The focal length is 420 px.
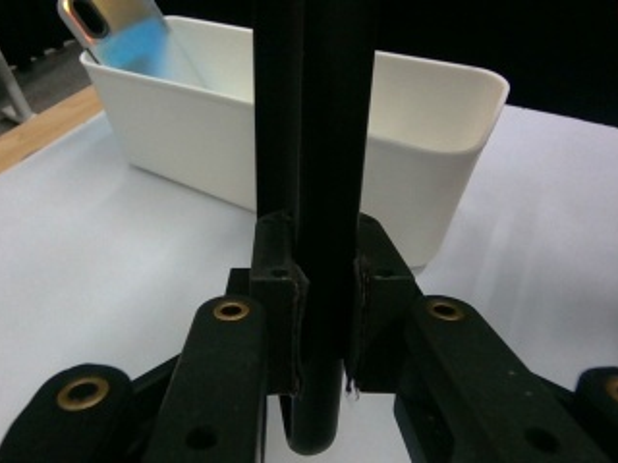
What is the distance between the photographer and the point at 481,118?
26.1cm

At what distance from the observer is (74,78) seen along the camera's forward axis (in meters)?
1.847

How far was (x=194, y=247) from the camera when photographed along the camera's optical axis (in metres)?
0.286

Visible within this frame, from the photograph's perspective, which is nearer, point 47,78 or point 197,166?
point 197,166

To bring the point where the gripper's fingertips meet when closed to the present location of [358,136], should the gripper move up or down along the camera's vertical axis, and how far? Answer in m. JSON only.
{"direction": "up", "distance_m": 0.024}

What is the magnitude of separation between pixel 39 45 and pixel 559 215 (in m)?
2.401

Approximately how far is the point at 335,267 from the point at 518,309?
212 millimetres

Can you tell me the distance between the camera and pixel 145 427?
6.3cm

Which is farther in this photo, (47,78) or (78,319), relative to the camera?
(47,78)

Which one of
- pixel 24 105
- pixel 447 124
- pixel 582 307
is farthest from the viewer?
pixel 24 105

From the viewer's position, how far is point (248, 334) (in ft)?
0.221

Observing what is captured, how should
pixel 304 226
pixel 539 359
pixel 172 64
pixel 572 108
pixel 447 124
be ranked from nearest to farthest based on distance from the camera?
pixel 304 226, pixel 539 359, pixel 447 124, pixel 172 64, pixel 572 108

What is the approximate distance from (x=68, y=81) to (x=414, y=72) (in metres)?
2.026

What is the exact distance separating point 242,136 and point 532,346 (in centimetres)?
20.4

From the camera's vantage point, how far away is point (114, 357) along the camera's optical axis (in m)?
0.228

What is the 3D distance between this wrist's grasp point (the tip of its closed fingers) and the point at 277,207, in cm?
2.6

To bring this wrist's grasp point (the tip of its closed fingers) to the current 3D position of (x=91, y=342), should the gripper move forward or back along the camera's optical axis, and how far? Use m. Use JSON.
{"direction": "forward", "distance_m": 0.120}

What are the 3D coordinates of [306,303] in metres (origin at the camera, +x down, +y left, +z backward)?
(0.015, 0.001, -0.086)

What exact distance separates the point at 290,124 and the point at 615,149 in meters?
0.366

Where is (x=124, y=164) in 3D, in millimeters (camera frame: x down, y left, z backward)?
(-58, 160, -352)

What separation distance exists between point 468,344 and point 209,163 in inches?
9.88

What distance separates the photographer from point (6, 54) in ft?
5.981

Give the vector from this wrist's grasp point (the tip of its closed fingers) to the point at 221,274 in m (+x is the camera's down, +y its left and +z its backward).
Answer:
(0.021, 0.058, -0.156)

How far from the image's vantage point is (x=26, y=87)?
5.860 feet

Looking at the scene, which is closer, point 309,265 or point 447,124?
point 309,265

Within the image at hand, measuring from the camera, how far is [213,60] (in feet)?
1.123

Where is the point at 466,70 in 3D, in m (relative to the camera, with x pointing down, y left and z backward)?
(-0.098, -0.095, -0.262)
